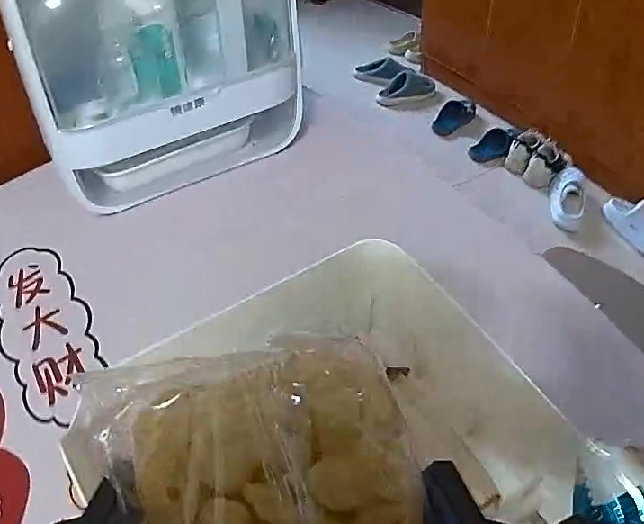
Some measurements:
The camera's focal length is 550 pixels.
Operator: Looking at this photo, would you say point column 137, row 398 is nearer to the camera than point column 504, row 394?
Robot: yep
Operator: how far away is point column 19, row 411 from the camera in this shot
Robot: around 373 millimeters
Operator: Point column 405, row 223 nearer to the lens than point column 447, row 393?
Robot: nope
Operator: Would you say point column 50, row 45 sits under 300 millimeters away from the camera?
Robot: nope
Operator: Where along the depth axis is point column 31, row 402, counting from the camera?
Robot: around 379 millimeters
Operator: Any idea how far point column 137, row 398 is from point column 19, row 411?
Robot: around 343 millimeters
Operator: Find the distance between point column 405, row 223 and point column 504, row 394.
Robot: around 229 millimeters
